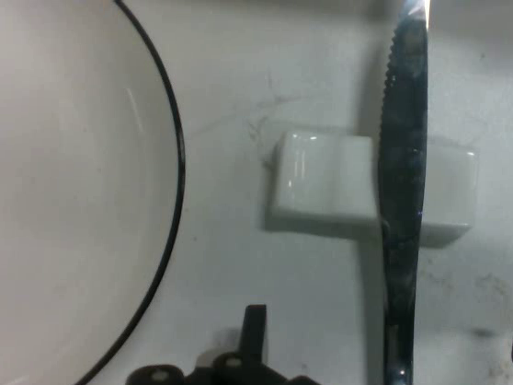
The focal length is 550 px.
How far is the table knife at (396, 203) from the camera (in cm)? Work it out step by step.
Actual span ~ 1.5 cm
Endpoints: (379, 203), (423, 204)
Apparent span = sqrt((423 - 379)**2 + (204 - 203)**2) = 44 px
Distance from the camera = focal length * actual span / apparent span = 550 * 1.5 / 44 = 18.8 cm
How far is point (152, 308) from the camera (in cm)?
20.3
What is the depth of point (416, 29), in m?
0.210
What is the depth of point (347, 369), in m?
0.201
